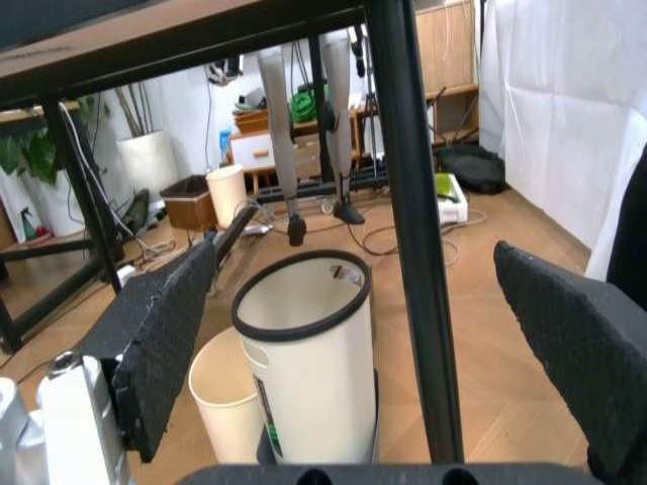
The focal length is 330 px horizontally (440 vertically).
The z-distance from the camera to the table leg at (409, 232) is 36 cm.
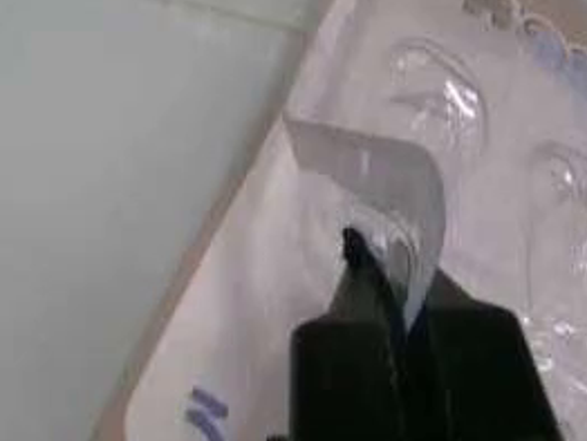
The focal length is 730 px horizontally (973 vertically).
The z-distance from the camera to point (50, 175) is 15 cm.
